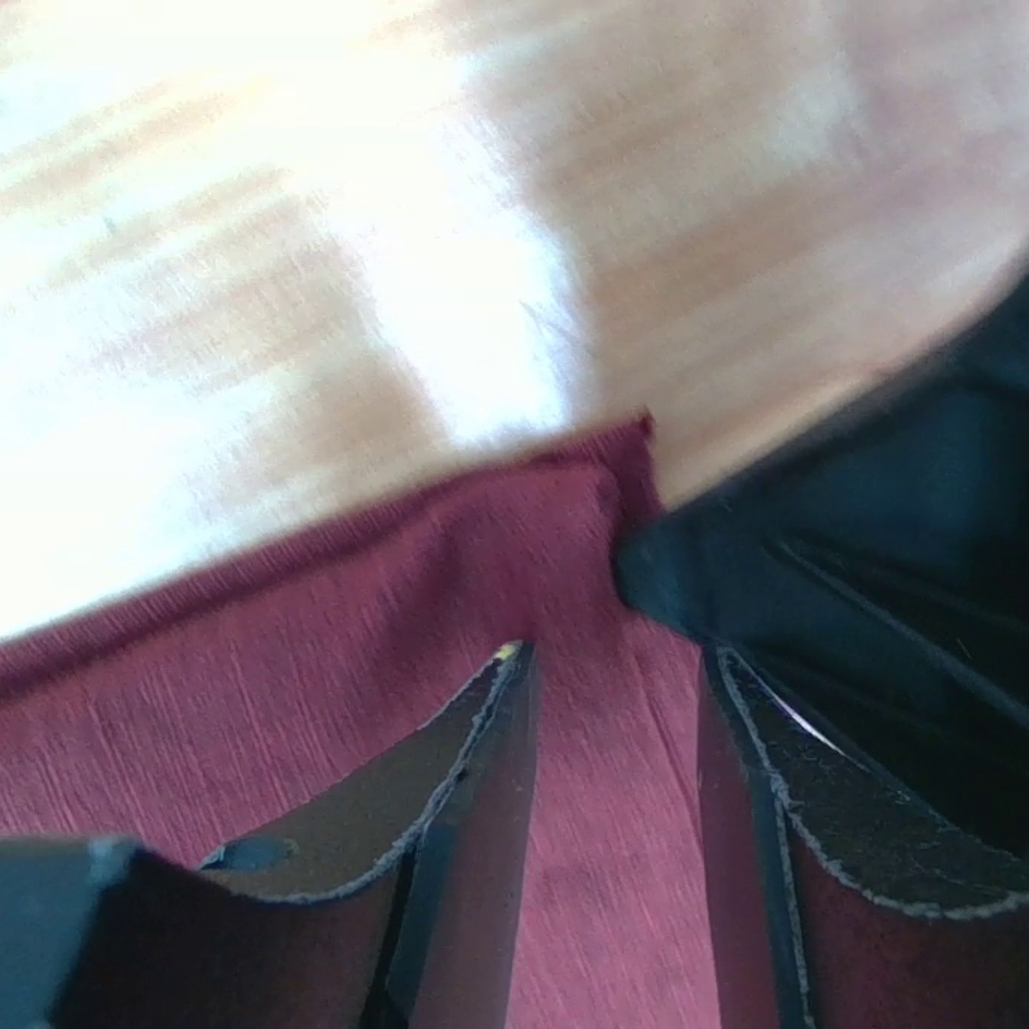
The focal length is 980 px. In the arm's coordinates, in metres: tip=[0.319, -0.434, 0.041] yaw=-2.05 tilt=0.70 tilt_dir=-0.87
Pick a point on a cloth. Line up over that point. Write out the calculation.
Cloth: at (165, 716)
Where the gripper would land: (575, 624)
Offset right in the image ≈ -0.067 m
Offset up in the image ≈ -0.009 m
Image right, in the arm's axes = (cos(yaw), sin(yaw)) = (cos(-2.05), sin(-2.05)) = (-0.461, -0.887)
Image up, in the arm's axes = (-sin(yaw), cos(yaw)) = (0.887, -0.461)
Move = offset right × image right + offset up × image up = -0.067 × (-0.461, -0.887) + (-0.009) × (0.887, -0.461) = (0.023, 0.064) m
Goal = tip + move = (0.319, -0.434) + (0.023, 0.064) = (0.342, -0.370) m
Distance to move = √(0.023² + 0.064²) = 0.068 m
Already lined up (within 0.02 m)? 0.068 ≥ 0.02, so no
